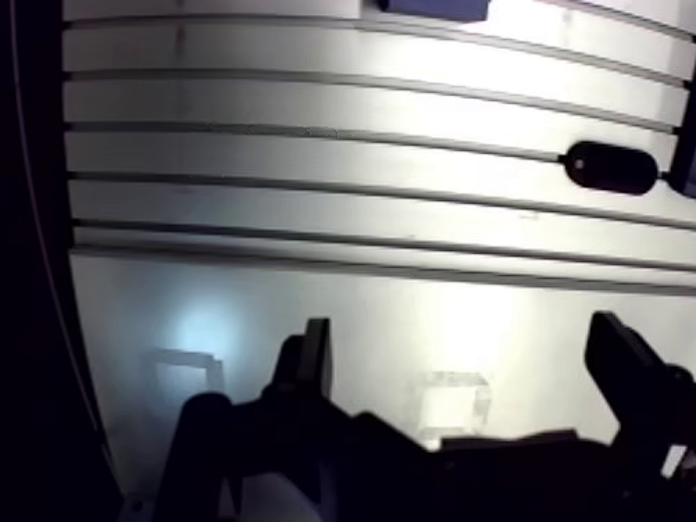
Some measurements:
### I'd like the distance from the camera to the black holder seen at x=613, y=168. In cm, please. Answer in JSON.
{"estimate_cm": 45.4}

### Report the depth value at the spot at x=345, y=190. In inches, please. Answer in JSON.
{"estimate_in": 19.4}

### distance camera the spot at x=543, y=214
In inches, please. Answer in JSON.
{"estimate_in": 19.6}

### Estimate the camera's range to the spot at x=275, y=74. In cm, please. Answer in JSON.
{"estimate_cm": 44.9}

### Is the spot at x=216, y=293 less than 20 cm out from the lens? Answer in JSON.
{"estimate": false}

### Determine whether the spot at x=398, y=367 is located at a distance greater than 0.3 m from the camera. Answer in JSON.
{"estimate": true}

